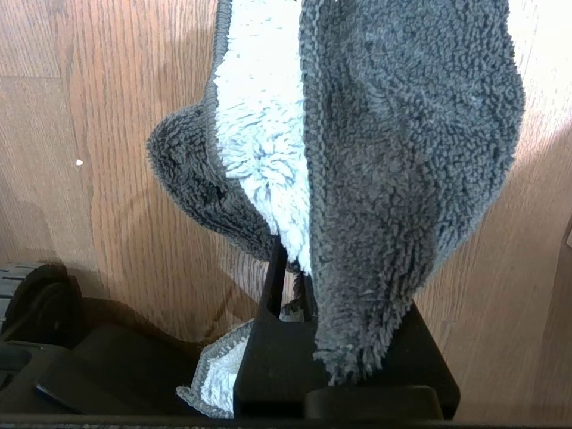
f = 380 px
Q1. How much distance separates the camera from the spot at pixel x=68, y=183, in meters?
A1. 0.473 meters

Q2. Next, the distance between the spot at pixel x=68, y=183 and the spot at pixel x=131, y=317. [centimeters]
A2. 20.4 centimeters

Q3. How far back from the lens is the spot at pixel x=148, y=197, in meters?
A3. 0.477 meters

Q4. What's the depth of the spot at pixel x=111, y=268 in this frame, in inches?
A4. 20.4 inches

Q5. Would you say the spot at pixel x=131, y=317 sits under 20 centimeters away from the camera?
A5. no

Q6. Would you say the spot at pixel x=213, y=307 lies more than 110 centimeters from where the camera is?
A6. no

